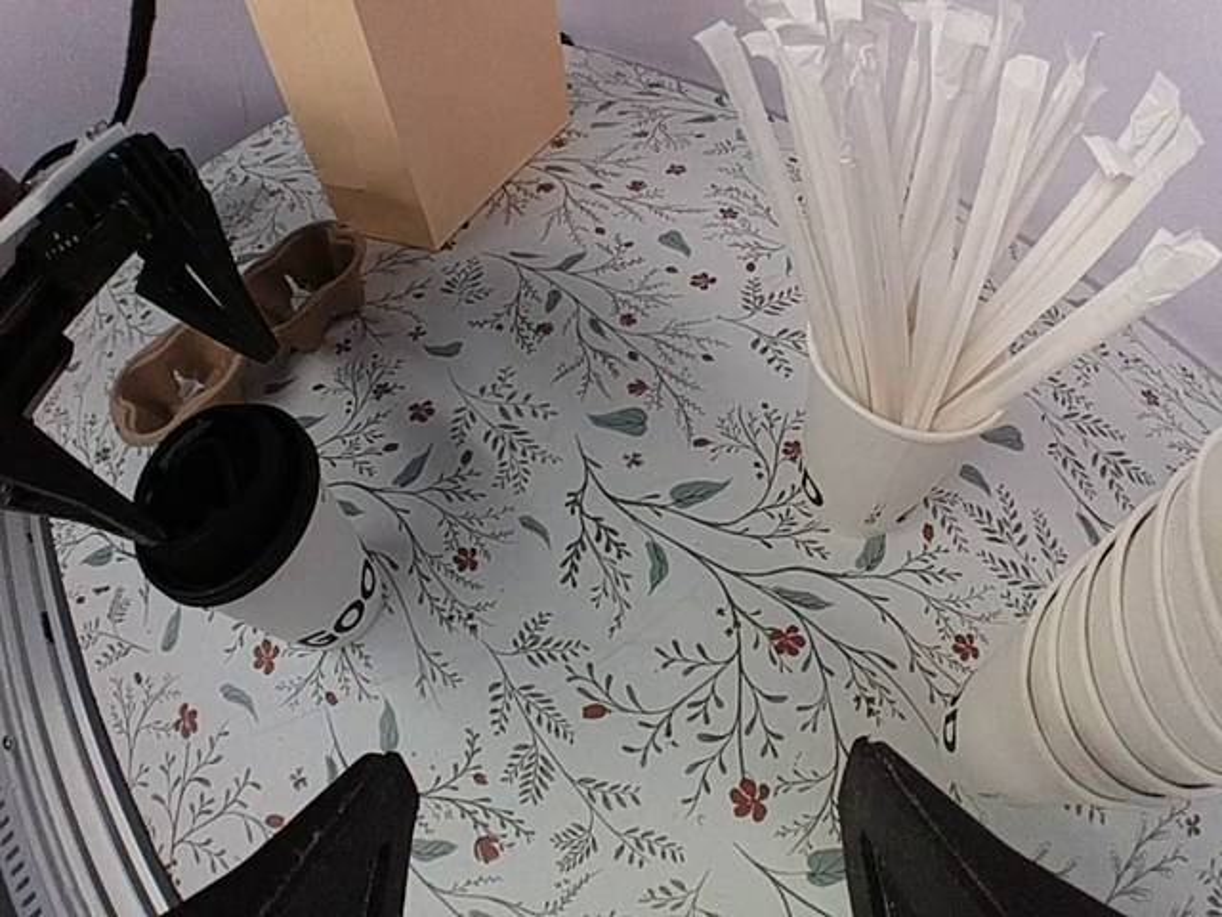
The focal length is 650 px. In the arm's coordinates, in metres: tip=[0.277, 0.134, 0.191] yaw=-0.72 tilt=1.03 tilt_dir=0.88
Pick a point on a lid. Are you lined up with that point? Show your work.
Lid: at (226, 486)
Going straight down, the gripper lands at: (650, 820)
Gap right in the picture: about -0.152 m
Gap up in the picture: about 0.105 m
Picture right, in the arm's axes = (cos(yaw), sin(yaw)) = (cos(-0.72), sin(-0.72)) = (0.752, -0.659)
Picture up, in the arm's axes = (-sin(yaw), cos(yaw)) = (0.659, 0.752)
Move = gap right * picture right + gap up * picture up = -0.152 * (0.752, -0.659) + 0.105 * (0.659, 0.752) = (-0.045, 0.179) m
Target = tip + move = (0.277, 0.134) + (-0.045, 0.179) = (0.232, 0.313) m
Length of the move = sqrt((-0.045)^2 + 0.179^2) = 0.185 m
Lined up (within 0.02 m)? 0.185 >= 0.02, so no
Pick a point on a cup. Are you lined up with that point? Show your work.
Cup: at (871, 469)
Going straight down, the gripper lands at: (650, 820)
Gap right in the picture: about 0.095 m
Gap up in the picture: about 0.122 m
Picture right, in the arm's axes = (cos(yaw), sin(yaw)) = (cos(-0.72), sin(-0.72)) = (0.752, -0.659)
Picture up, in the arm's axes = (-sin(yaw), cos(yaw)) = (0.659, 0.752)
Move = gap right * picture right + gap up * picture up = 0.095 * (0.752, -0.659) + 0.122 * (0.659, 0.752) = (0.152, 0.029) m
Target = tip + move = (0.277, 0.134) + (0.152, 0.029) = (0.429, 0.163) m
Length of the move = sqrt(0.152^2 + 0.029^2) = 0.155 m
Lined up (within 0.02 m)? 0.155 >= 0.02, so no
